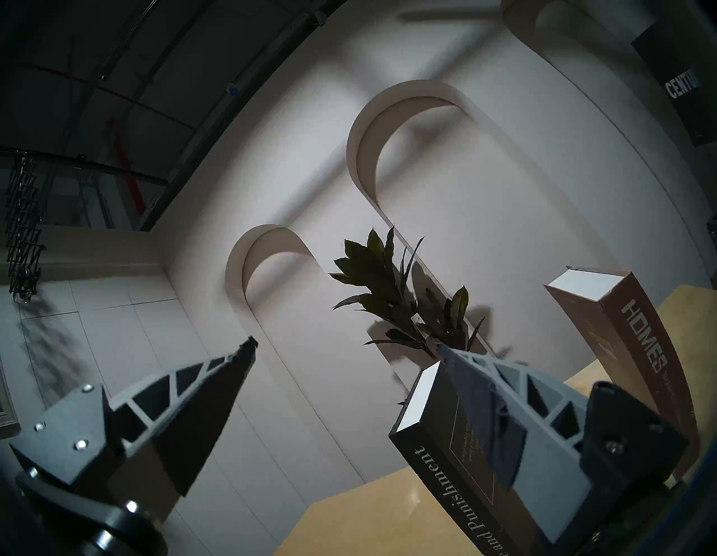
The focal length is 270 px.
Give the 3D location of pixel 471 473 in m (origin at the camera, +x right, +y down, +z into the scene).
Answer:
(0.117, 0.192, 0.237)

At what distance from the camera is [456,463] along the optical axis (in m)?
0.232

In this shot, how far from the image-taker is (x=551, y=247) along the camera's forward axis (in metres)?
1.406

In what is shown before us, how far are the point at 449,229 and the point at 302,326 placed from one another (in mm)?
1217

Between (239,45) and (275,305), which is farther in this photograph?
(239,45)

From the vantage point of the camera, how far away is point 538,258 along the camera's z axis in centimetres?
143.5

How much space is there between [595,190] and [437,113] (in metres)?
1.009

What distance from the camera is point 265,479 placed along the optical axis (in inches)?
67.98

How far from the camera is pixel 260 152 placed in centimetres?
187.4

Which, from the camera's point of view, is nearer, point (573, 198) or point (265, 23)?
point (573, 198)

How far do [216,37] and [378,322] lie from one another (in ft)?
11.871

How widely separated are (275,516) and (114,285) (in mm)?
1967

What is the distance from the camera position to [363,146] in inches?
70.85

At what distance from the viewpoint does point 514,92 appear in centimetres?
127.4

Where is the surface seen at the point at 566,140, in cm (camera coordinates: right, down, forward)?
(109.4, -69.0, 119.5)

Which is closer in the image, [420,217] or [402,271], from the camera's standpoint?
[402,271]

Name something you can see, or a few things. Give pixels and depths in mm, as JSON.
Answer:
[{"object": "black book", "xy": [446, 446], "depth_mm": 238}]

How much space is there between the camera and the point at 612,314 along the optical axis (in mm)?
183
